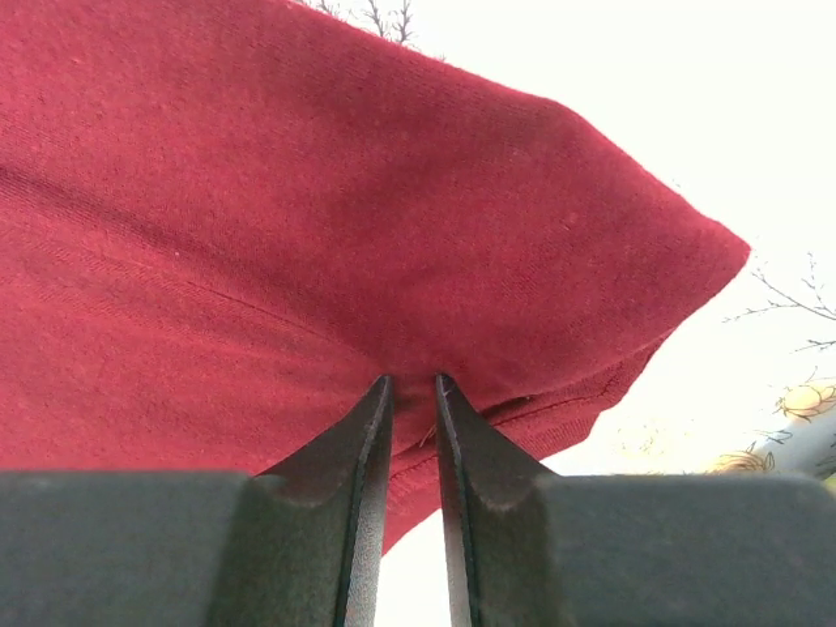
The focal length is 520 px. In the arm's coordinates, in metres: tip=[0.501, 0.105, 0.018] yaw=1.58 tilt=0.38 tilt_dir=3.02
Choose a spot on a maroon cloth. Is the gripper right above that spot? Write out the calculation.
Maroon cloth: pixel (268, 208)
Going straight down, the gripper lands at: (413, 382)
Gap right in the image ≈ -0.036 m
Gap up in the image ≈ 0.051 m
Image right, in the arm's axes = (cos(yaw), sin(yaw)) = (cos(1.58), sin(1.58)) = (-0.009, 1.000)
Image up, in the arm's axes = (-sin(yaw), cos(yaw)) = (-1.000, -0.009)
Move = gap right · image right + gap up · image up = -0.036 · (-0.009, 1.000) + 0.051 · (-1.000, -0.009) = (-0.051, -0.036) m
Target = tip + move = (0.501, 0.105) + (-0.051, -0.036) = (0.450, 0.069) m
Distance to move = √((-0.051)² + (-0.036)²) = 0.062 m
Lined up (within 0.02 m)? 0.062 ≥ 0.02, so no
